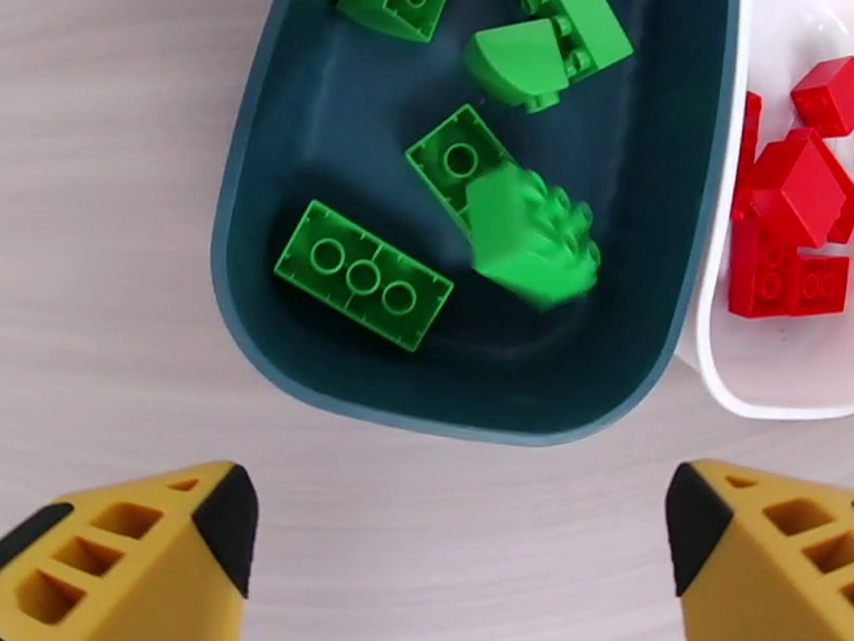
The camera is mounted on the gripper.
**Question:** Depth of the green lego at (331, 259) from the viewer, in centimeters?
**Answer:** ~20.4 centimeters

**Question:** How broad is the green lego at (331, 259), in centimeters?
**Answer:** ~3.1 centimeters

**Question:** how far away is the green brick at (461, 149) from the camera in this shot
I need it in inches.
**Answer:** ~8.4 inches

